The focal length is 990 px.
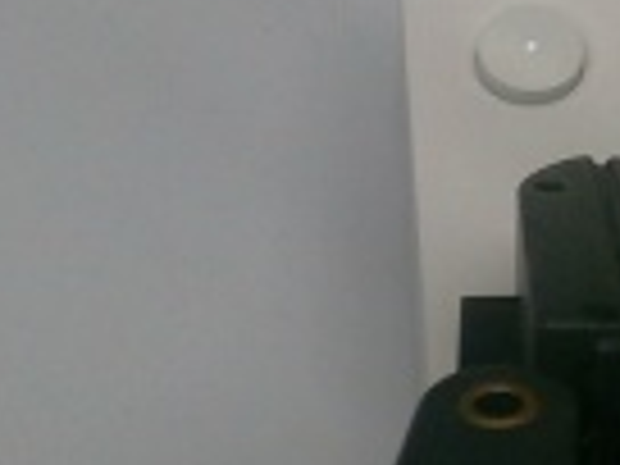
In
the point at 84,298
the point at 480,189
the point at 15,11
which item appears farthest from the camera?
the point at 15,11

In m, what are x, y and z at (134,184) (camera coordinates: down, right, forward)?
(-0.008, -0.026, 0.159)

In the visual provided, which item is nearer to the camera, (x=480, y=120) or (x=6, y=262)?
(x=480, y=120)

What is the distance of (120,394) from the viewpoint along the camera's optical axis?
5.66 inches

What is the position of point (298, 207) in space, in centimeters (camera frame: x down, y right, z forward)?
(-0.4, -0.1, 15.4)

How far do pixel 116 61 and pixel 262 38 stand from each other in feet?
0.08

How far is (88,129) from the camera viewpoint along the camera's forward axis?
0.541 feet

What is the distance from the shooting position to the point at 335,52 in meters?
0.17

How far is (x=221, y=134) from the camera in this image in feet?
0.53

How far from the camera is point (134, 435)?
0.14 metres

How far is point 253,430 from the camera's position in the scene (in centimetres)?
13.9

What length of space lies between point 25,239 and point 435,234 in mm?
74

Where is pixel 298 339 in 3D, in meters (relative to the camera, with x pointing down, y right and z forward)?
(0.015, -0.001, 0.144)

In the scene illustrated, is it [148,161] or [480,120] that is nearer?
[480,120]

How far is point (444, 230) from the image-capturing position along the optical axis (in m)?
0.11

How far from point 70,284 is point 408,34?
6.2 cm

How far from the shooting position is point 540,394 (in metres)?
0.06

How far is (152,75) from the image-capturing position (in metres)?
0.17

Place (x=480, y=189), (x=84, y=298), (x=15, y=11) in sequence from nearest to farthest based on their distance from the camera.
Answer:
1. (x=480, y=189)
2. (x=84, y=298)
3. (x=15, y=11)

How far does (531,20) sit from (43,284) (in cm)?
8.0

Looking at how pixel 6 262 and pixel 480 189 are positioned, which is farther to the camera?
pixel 6 262

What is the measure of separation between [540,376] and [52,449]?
3.65 inches
